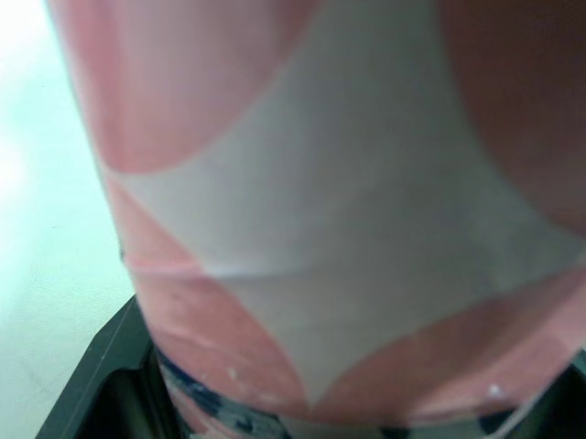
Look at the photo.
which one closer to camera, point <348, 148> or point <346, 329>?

point <346, 329>

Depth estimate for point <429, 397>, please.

7.8 centimetres

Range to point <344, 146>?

12.4 centimetres

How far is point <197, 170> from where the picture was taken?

12.8 centimetres

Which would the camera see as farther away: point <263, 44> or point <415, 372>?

point <263, 44>

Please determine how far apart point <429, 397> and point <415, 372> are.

0.6 centimetres

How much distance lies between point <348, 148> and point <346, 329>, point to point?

6.1 centimetres

